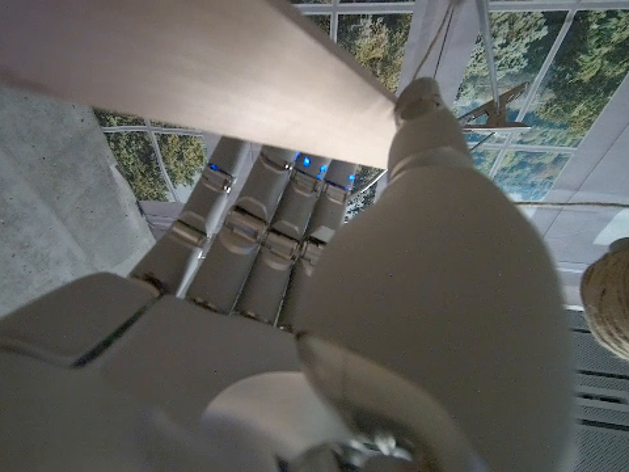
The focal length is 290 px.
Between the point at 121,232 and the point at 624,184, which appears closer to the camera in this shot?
the point at 624,184

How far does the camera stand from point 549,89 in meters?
0.528

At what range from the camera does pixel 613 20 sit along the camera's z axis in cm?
46.7

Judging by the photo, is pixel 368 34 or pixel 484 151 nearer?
pixel 368 34

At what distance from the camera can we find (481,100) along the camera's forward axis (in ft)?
1.790

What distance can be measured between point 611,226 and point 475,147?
0.354 meters

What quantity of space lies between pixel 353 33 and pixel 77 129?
65.4 centimetres

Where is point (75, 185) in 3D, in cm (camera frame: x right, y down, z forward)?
(-58.4, -11.4, 65.8)

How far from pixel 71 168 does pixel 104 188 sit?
0.339ft

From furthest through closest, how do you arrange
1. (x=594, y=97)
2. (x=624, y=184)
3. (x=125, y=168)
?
(x=125, y=168) > (x=624, y=184) > (x=594, y=97)

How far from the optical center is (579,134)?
570 millimetres

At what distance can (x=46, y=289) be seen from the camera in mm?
599

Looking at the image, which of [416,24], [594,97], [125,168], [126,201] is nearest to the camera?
[416,24]

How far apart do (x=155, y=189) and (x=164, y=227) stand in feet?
0.460

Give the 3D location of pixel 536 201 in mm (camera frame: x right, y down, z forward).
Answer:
(458, -65, 662)

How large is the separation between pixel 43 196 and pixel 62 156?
0.096m

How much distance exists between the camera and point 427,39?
0.490 meters

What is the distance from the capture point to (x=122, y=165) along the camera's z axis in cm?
70.5

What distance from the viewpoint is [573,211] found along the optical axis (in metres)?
0.670

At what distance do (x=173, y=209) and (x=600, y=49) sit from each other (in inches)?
35.34

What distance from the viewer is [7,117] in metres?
0.505

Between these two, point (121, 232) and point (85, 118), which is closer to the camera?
point (85, 118)

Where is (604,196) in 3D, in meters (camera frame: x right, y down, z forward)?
(0.568, -0.071, 0.641)
